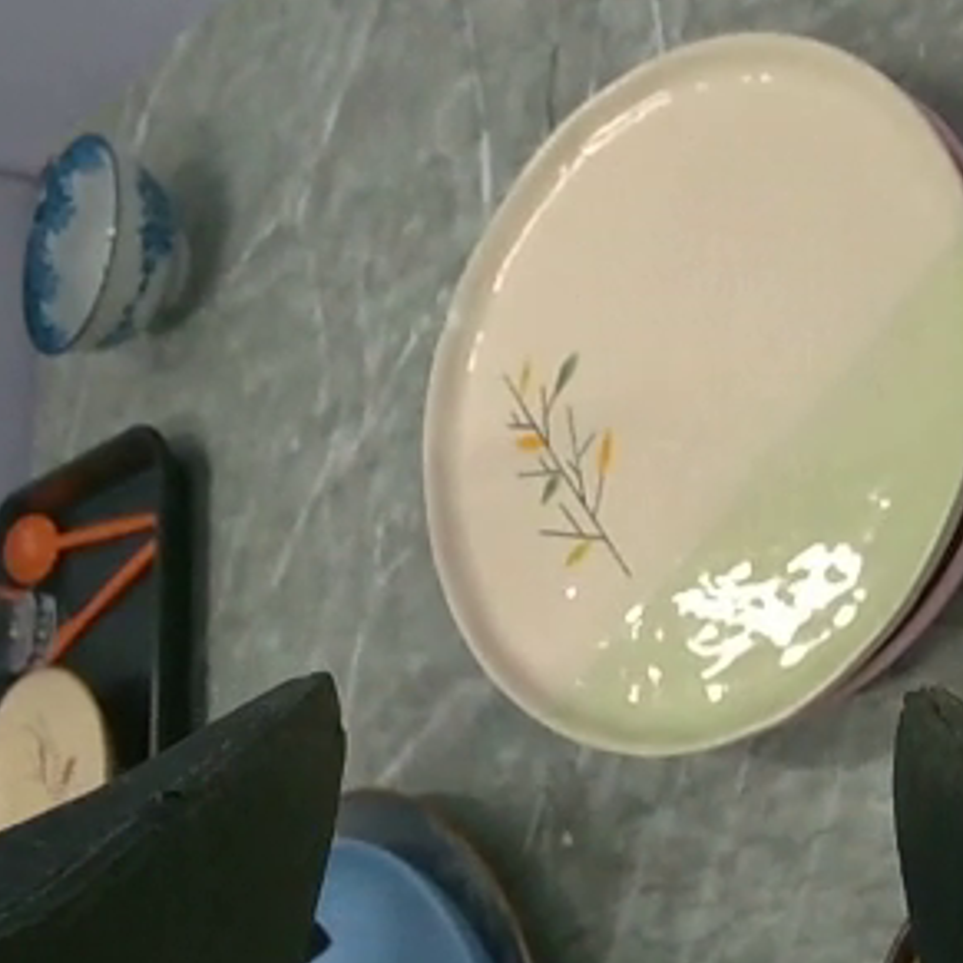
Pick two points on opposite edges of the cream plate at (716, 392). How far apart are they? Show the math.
Real size ≈ 20.5 cm
Edges: (560, 734), (888, 77)
Size in the image = √((888 − 560)² + (734 − 77)²) = 734 px
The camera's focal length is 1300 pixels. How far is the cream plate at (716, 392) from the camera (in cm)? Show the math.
Depth = focal length × real size / size in the image = 1300 × 20.5 / 734 = 36.3 cm
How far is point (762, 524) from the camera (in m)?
0.354
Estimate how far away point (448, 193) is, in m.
0.542
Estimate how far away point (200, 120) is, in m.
0.717
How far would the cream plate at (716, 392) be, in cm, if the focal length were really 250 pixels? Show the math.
Depth = focal length × real size / size in the image = 250 × 20.5 / 734 = 7.0 cm
